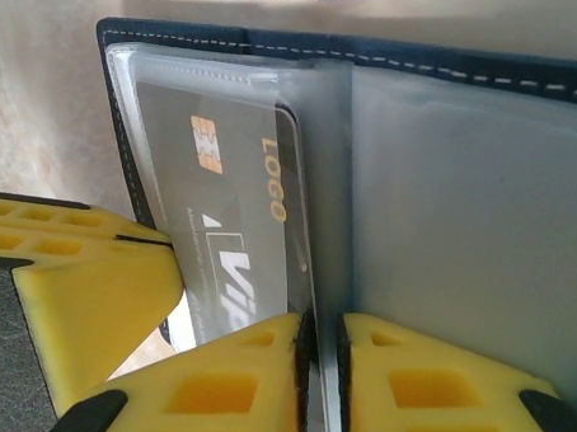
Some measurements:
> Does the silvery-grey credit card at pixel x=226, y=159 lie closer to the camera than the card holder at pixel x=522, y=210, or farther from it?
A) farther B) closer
A
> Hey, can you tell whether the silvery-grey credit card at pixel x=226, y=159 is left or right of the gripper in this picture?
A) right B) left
B
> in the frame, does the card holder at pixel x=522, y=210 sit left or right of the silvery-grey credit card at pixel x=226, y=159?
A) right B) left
A
